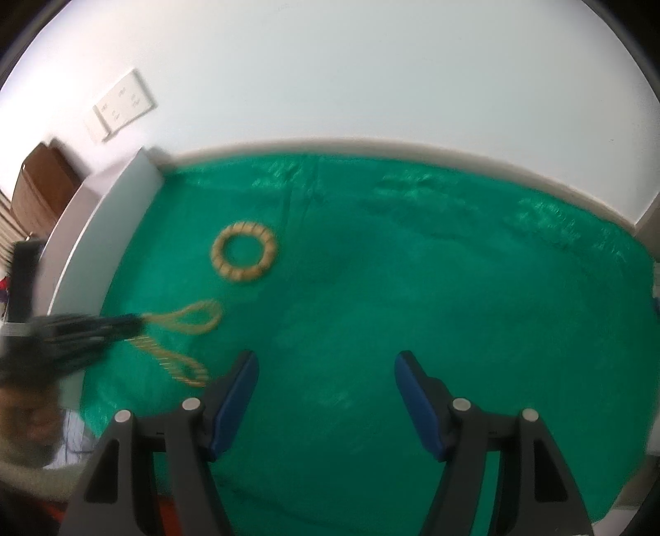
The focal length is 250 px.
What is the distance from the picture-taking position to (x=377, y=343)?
8.86 inches

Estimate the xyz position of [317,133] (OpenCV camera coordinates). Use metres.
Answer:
(-0.011, -0.210, 0.307)

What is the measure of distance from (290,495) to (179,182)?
1.689 feet

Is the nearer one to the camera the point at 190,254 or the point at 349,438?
the point at 349,438

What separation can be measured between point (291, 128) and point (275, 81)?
77 millimetres

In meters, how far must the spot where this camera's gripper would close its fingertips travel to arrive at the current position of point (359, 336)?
0.107

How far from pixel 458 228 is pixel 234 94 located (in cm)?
34.7

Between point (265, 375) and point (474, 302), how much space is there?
0.221 meters

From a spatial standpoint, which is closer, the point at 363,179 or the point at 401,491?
the point at 401,491

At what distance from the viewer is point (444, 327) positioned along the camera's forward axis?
22.1cm

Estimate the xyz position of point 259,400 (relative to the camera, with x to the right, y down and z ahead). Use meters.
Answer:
(-0.062, 0.110, 0.215)

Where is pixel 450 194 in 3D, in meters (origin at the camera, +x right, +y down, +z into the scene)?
(0.159, -0.114, 0.279)

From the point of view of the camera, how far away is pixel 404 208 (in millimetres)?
288

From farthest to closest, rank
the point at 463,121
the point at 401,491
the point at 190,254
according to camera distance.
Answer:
the point at 190,254
the point at 463,121
the point at 401,491

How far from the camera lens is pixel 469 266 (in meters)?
0.244

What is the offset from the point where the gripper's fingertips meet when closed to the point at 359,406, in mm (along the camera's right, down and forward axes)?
(29, 70, 72)

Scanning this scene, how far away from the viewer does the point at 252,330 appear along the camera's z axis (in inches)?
9.79

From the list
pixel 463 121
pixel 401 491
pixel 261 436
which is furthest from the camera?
pixel 463 121

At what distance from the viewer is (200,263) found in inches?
11.86

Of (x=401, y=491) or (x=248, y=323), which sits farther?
(x=248, y=323)

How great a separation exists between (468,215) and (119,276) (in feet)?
1.757

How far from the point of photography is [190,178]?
386mm

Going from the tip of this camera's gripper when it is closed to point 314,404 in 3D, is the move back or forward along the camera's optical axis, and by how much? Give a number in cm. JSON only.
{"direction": "forward", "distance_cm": 7.9}

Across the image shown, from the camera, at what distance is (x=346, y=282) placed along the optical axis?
0.258 metres

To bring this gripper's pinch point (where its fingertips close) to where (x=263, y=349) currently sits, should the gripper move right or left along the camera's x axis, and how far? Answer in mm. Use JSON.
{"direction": "left", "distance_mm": 62}

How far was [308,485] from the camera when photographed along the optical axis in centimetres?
17.2

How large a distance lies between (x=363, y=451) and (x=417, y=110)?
0.368 m
